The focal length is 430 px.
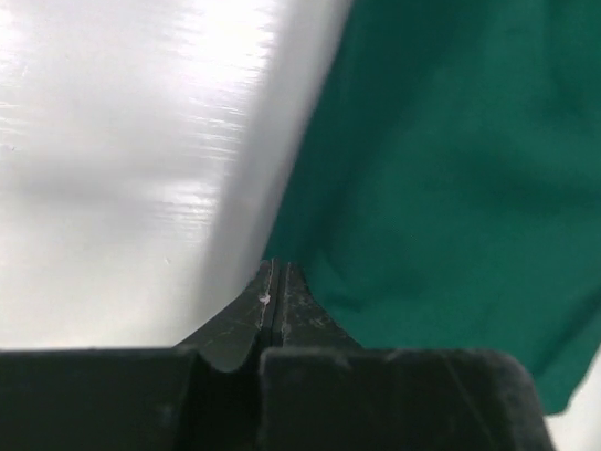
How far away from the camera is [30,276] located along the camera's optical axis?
0.554ft

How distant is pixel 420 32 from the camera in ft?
0.58

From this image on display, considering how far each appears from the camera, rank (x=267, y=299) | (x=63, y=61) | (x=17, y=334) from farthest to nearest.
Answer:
(x=17, y=334)
(x=63, y=61)
(x=267, y=299)

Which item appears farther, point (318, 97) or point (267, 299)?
point (318, 97)

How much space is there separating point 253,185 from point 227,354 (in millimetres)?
132

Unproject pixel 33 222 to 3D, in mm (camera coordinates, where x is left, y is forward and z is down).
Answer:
(101, 162, -1)

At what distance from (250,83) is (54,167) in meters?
0.08

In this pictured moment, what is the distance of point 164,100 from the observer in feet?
0.55

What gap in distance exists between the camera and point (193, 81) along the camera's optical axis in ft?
0.55

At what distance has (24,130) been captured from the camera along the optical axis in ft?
0.49

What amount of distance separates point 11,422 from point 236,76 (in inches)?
6.44

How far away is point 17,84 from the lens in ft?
0.47

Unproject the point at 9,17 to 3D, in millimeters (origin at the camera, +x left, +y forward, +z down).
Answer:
(93, 135, -67)

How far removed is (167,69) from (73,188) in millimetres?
58

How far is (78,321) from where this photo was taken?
0.606 ft

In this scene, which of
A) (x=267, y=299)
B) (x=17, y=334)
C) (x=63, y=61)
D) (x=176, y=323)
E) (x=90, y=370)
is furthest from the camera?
(x=176, y=323)

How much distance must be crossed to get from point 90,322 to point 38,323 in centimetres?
2.0

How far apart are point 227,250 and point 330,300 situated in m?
0.05

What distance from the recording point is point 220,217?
0.20 m

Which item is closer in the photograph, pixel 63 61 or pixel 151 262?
pixel 63 61

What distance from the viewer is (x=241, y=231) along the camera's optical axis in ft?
0.67

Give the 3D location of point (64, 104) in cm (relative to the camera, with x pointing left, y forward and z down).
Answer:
(8.4, 15.2, -4.3)

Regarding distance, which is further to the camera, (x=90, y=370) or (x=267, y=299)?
(x=267, y=299)
